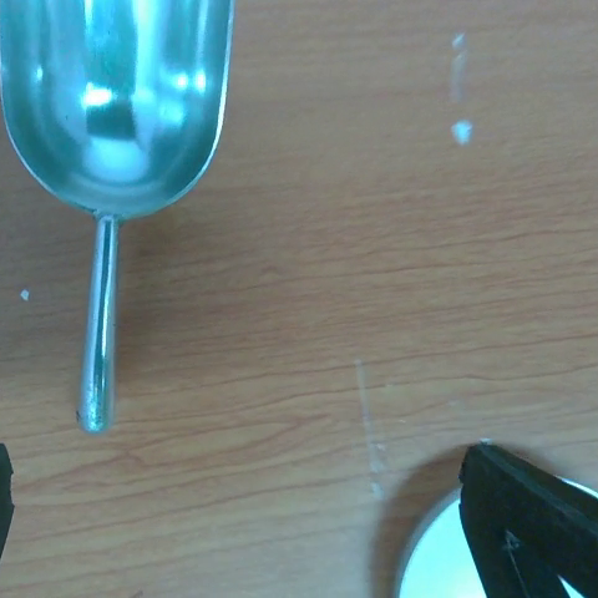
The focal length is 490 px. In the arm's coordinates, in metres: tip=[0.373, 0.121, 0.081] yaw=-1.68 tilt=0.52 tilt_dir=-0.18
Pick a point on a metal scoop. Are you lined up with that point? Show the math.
Metal scoop: at (115, 84)
Where the gripper would land: (229, 423)
Gap right in the picture ≈ -0.034 m
Gap up in the picture ≈ 0.102 m
Picture right, in the arm's axes = (cos(yaw), sin(yaw)) = (cos(-1.68), sin(-1.68)) = (-0.109, -0.994)
Picture up, in the arm's axes = (-sin(yaw), cos(yaw)) = (0.994, -0.109)
Move = gap right × picture right + gap up × picture up = -0.034 × (-0.109, -0.994) + 0.102 × (0.994, -0.109) = (0.105, 0.023) m
Goal = tip + move = (0.373, 0.121) + (0.105, 0.023) = (0.478, 0.144) m
Length of the move = √(0.105² + 0.023²) = 0.107 m
Lined up (within 0.02 m)? 0.107 ≥ 0.02, so no
